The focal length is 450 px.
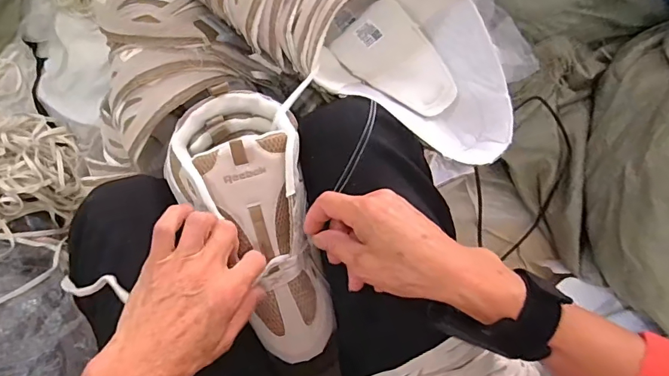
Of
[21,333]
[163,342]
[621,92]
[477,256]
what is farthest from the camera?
[621,92]

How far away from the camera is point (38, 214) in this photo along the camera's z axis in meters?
0.706

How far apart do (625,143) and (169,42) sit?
669mm

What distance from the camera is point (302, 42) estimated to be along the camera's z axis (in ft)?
1.390

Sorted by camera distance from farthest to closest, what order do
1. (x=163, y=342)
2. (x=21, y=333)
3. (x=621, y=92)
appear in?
(x=621, y=92) > (x=21, y=333) > (x=163, y=342)

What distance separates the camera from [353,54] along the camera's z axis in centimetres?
47.5

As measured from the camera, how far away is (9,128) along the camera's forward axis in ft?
2.297

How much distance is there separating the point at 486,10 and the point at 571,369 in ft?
2.470

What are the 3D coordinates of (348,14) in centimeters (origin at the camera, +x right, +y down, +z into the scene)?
(1.4, -19.8, 50.3)

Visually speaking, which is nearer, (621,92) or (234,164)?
(234,164)

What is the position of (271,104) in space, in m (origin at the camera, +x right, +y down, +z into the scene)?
(-0.059, -0.078, 0.406)

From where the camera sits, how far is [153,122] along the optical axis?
1.509ft

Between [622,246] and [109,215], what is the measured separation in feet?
2.263

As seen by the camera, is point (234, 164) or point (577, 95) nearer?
point (234, 164)

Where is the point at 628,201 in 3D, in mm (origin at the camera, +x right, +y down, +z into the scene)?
(405, 17, 675)

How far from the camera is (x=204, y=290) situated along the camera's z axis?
302 millimetres

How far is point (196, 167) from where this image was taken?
1.197 feet

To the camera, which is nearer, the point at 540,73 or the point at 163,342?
the point at 163,342

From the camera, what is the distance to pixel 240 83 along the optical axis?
0.521m

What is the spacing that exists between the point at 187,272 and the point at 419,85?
309 millimetres

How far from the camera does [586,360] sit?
0.290 meters

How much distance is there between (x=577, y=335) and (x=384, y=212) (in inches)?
5.32

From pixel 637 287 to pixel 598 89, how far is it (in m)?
0.352
